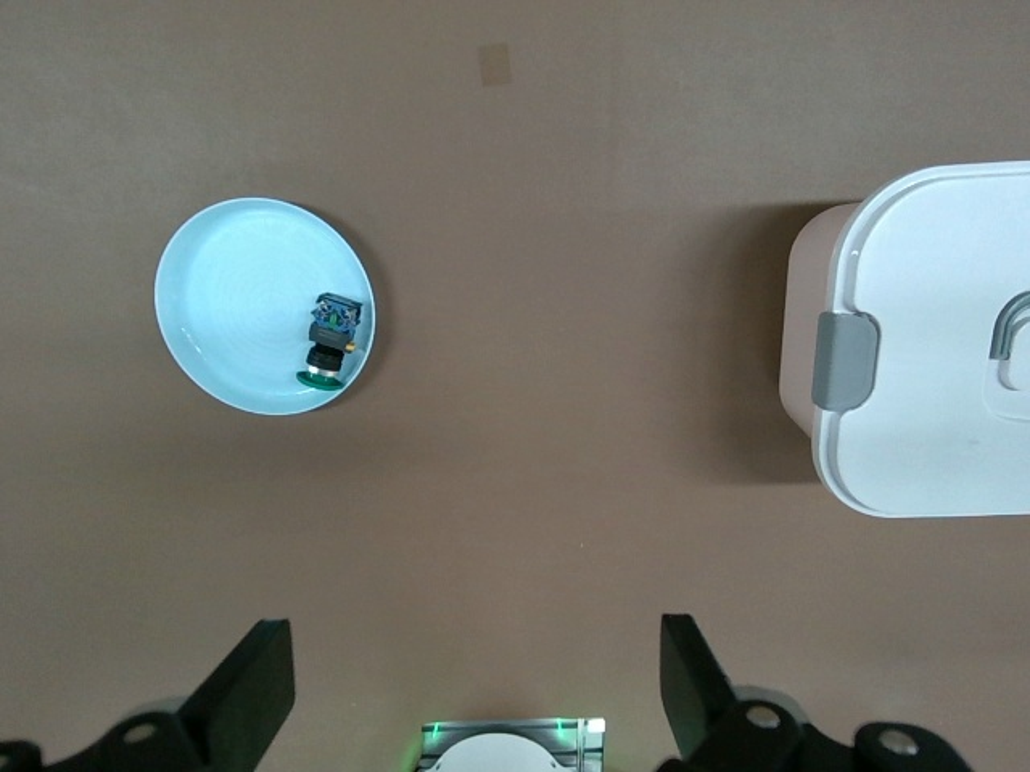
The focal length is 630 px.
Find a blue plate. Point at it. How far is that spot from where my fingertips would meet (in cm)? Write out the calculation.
Where the fingertips would meet: pixel (481, 628), depth ≈ 16.4 cm
Blue plate: pixel (248, 264), depth ≈ 53.2 cm
Forward = object depth - fingertip depth = 53.2 - 16.4 = 36.8 cm
Right of the fingertips ≈ -22.2 cm
Down from the fingertips ≈ -17.2 cm
Total distance = √(forward² + right² + down²) = √(36.8² + (-22.2)² + (-17.2)²) = 46.3 cm
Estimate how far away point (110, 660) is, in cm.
64.5
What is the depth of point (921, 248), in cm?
38.1
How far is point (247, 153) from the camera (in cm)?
50.9
